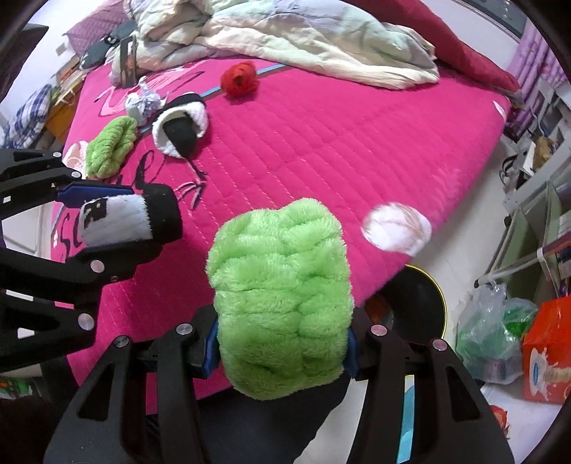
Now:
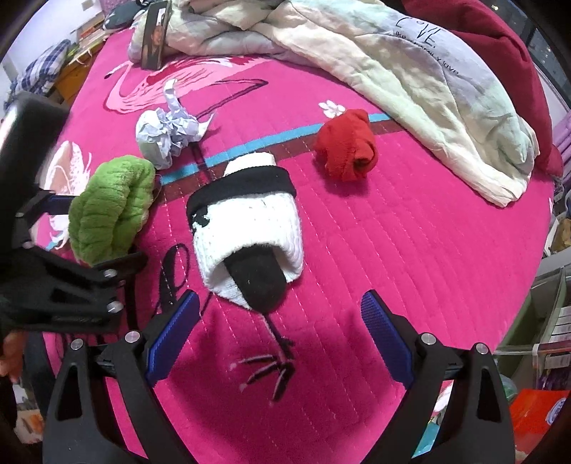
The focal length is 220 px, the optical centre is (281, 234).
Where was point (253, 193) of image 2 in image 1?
[180, 104]
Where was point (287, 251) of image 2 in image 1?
[191, 113]
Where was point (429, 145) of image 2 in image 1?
[312, 68]
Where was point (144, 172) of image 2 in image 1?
[131, 121]
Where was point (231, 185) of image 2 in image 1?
[170, 104]
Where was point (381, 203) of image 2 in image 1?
[266, 101]
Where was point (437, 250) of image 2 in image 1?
[315, 113]
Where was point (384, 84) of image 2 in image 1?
[278, 47]
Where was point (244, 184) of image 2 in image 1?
[176, 102]
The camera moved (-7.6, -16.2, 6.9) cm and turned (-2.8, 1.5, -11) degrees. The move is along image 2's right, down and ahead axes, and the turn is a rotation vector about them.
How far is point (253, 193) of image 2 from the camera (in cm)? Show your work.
Match in image 1: (180, 104)
Lens distortion: too large to triangulate
Depth ≈ 12.8 cm
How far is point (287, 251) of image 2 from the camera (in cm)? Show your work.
Match in image 1: (191, 113)
Lens distortion: too large to triangulate
Depth ≈ 11.6 cm
